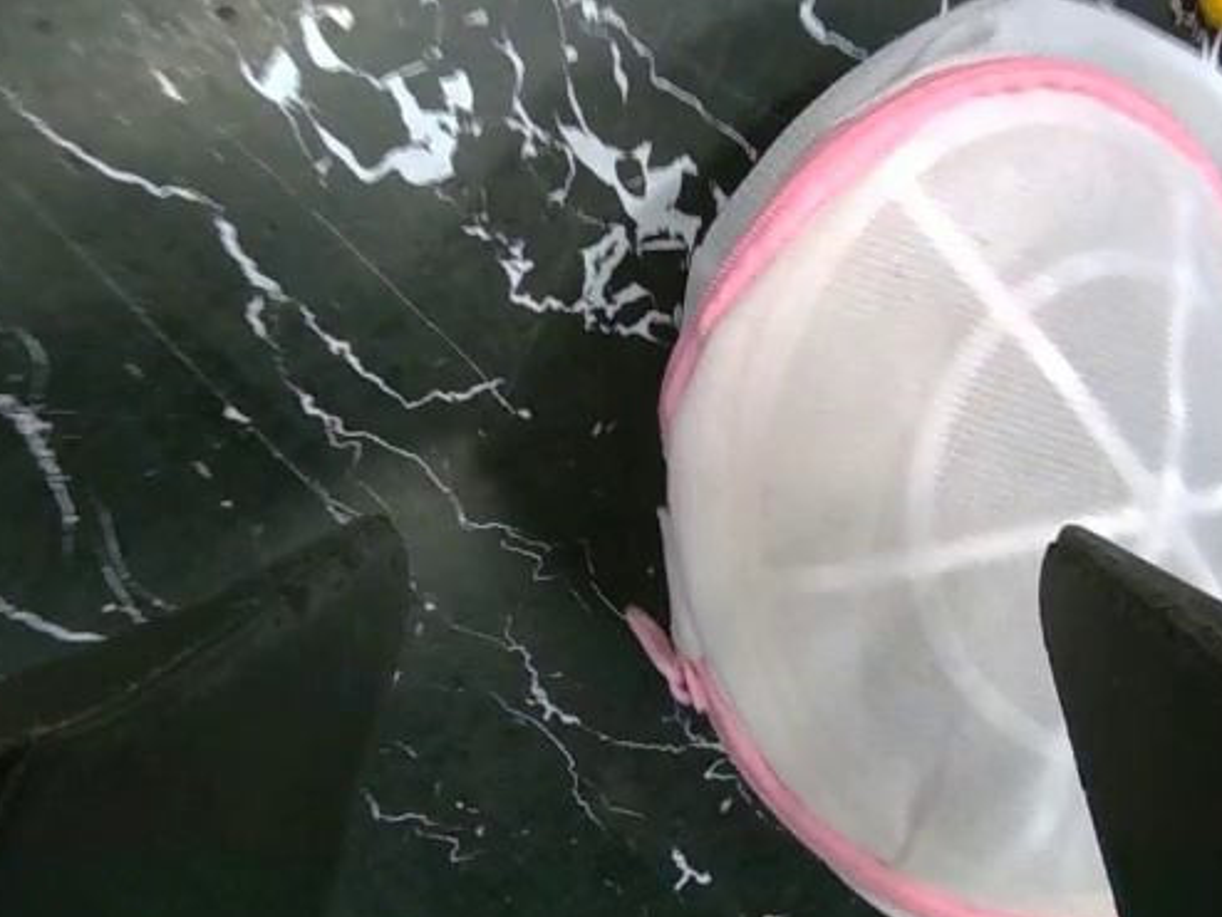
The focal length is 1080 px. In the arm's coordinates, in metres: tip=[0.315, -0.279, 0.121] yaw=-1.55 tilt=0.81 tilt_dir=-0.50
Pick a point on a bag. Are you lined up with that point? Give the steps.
Bag: at (1015, 343)
Where the gripper would land if lowered vertically: (514, 404)
Gap right in the image ≈ 0.056 m
Gap up in the image ≈ 0.022 m
Image right, in the arm's axes = (cos(yaw), sin(yaw)) = (cos(-1.55), sin(-1.55)) = (0.021, -1.000)
Image up, in the arm's axes = (-sin(yaw), cos(yaw)) = (1.000, 0.021)
Move = gap right × image right + gap up × image up = 0.056 × (0.021, -1.000) + 0.022 × (1.000, 0.021) = (0.023, -0.056) m
Goal = tip + move = (0.315, -0.279) + (0.023, -0.056) = (0.338, -0.335) m
Distance to move = √(0.023² + (-0.056)²) = 0.061 m
Lined up (within 0.02 m)? 0.061 ≥ 0.02, so no
